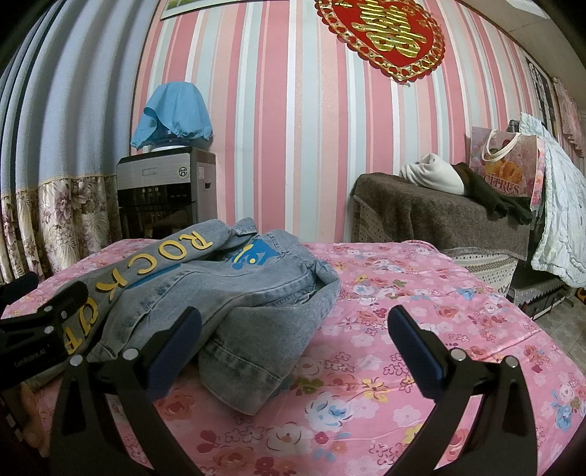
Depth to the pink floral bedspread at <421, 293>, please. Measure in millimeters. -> 333 mm
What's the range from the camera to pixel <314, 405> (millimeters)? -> 157 mm
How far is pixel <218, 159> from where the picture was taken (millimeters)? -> 977 mm
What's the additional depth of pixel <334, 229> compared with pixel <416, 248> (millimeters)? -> 541 mm
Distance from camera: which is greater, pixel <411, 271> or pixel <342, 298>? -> Pixel <411, 271>
